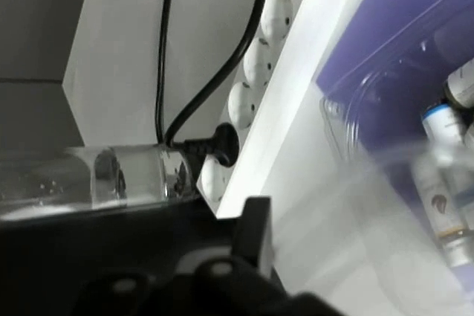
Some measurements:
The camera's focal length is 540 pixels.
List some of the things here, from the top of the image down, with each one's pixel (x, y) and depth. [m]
1. small labeled bottle: [441, 124]; 0.331 m
2. small labeled bottle: [451, 233]; 0.336 m

